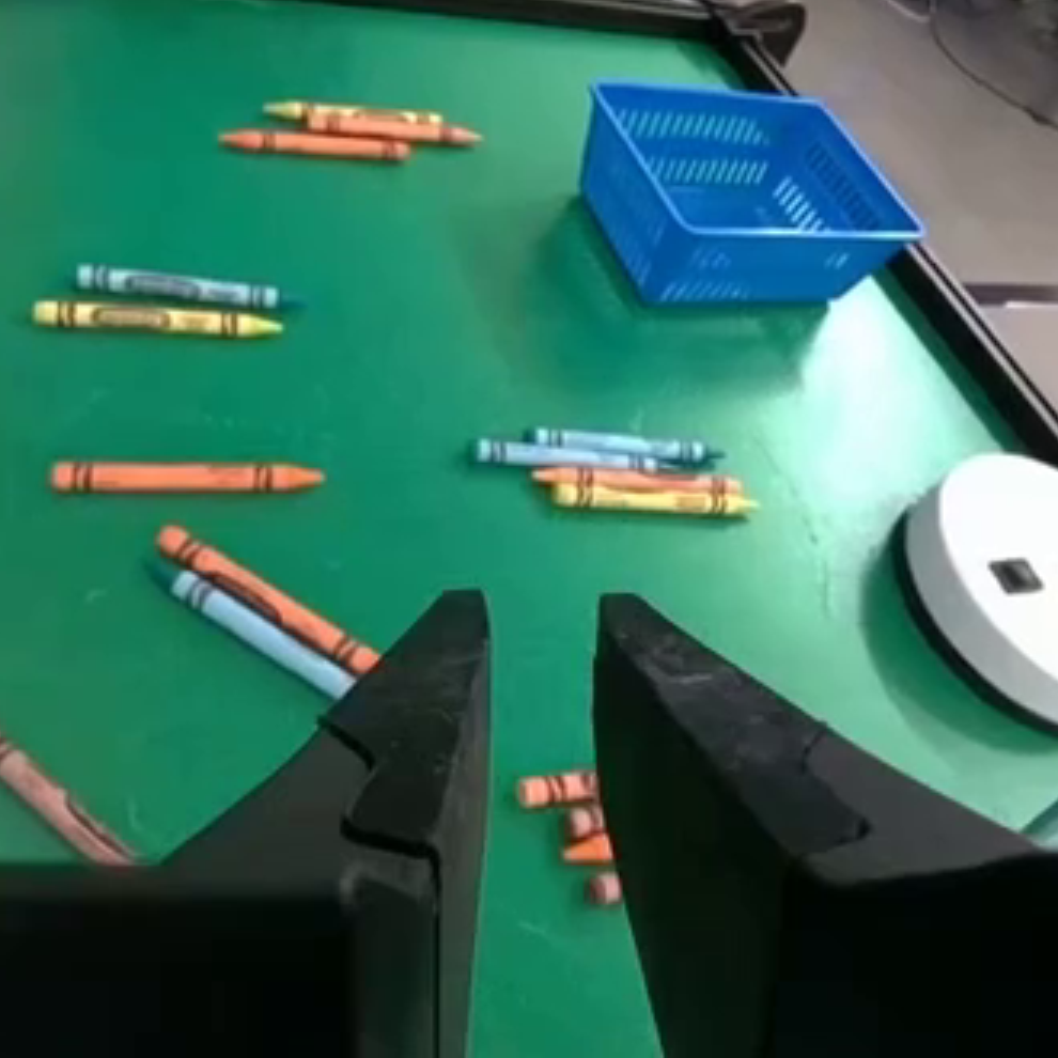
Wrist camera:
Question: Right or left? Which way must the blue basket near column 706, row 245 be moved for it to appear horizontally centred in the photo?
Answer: left

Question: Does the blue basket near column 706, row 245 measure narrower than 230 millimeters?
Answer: yes

